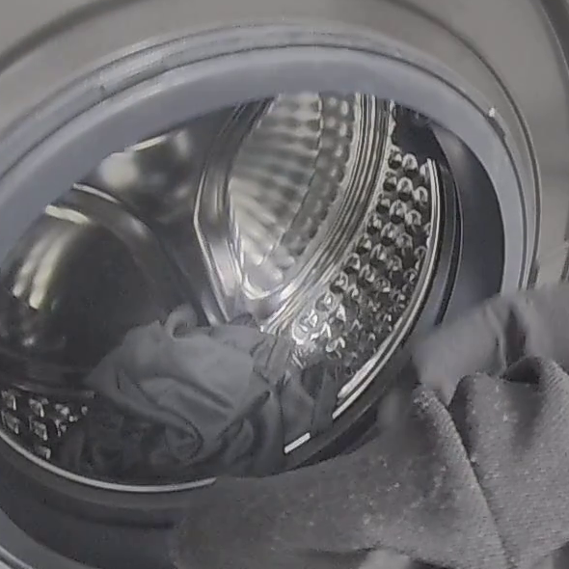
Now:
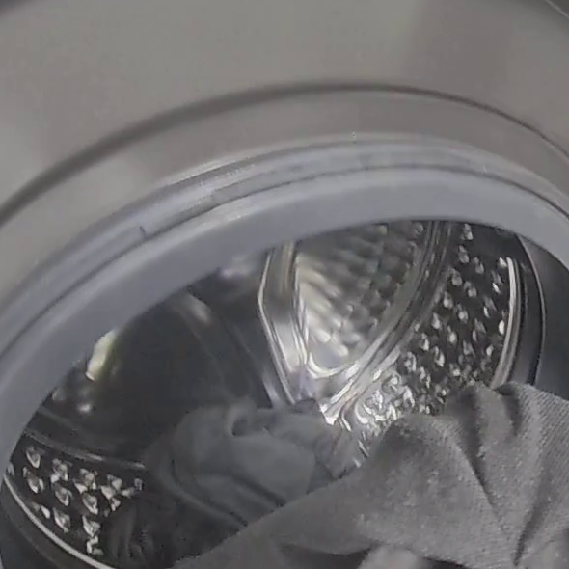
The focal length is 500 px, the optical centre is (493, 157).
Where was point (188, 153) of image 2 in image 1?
[144, 27]
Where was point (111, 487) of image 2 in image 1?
[59, 415]
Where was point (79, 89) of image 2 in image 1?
out of view
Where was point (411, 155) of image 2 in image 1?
[334, 38]
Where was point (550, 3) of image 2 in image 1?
out of view
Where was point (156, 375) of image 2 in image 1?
[97, 300]
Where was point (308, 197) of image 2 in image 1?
[245, 67]
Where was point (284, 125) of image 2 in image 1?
[226, 7]
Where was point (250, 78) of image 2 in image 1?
out of view
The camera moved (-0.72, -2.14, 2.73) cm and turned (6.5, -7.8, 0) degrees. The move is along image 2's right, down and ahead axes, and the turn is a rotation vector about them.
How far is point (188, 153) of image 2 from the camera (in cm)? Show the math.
In image 1: (144, 27)
Lens distortion: too large to triangulate
Depth: about 11.3 cm
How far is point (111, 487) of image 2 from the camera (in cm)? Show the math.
In image 1: (59, 415)
Lens distortion: too large to triangulate
Depth: about 33.1 cm
